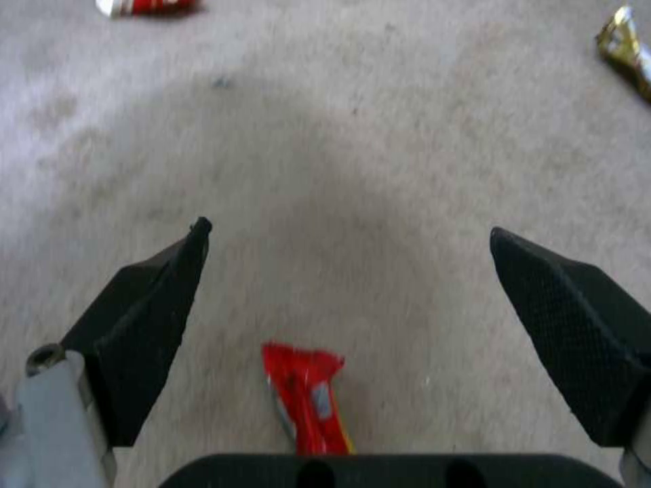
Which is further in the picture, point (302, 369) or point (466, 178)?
point (466, 178)

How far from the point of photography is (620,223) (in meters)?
0.29

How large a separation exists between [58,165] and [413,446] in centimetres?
34.1

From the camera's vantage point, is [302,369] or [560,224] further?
[560,224]

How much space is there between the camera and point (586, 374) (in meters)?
0.08

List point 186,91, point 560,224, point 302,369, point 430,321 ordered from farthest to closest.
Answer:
point 186,91
point 560,224
point 430,321
point 302,369

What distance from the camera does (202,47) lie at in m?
0.40

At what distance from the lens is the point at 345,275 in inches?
9.96

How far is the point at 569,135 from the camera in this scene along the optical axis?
35.7 centimetres

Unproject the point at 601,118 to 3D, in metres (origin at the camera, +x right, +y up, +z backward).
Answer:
(0.319, 0.109, -0.376)

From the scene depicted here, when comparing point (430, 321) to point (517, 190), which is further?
point (517, 190)

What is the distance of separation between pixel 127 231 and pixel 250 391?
0.478 feet

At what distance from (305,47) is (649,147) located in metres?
0.40

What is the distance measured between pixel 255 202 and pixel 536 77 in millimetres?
377

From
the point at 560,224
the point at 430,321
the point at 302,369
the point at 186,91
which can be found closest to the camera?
the point at 302,369

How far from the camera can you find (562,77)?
0.42 m

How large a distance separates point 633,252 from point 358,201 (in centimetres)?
23.8

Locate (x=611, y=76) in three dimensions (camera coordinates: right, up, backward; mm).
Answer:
(373, 164, -423)

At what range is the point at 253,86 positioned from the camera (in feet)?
1.22

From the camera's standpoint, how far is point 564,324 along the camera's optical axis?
0.282 ft

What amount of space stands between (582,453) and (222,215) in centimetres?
27.8

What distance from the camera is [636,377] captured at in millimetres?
67

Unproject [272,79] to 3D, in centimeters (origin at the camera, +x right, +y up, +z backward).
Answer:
(-6.1, 14.3, -37.9)
